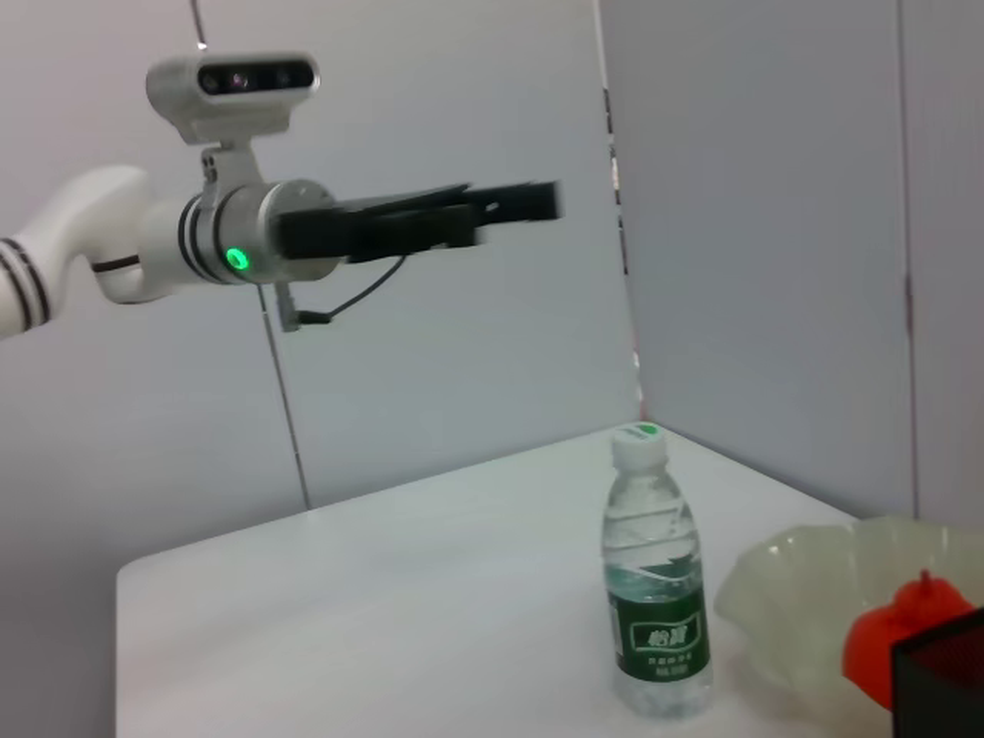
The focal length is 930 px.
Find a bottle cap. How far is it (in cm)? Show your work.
Location: (640, 442)
Endpoints: (612, 449), (665, 444)
Size in the image = √((665 − 612)² + (449 − 444)²) = 53 px
Real size ≈ 3.1 cm
Distance = focal length × real size / size in the image = 930 × 3.1 / 53 = 54.4 cm
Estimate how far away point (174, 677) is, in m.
0.695
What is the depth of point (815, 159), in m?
0.753
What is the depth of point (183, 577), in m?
0.857
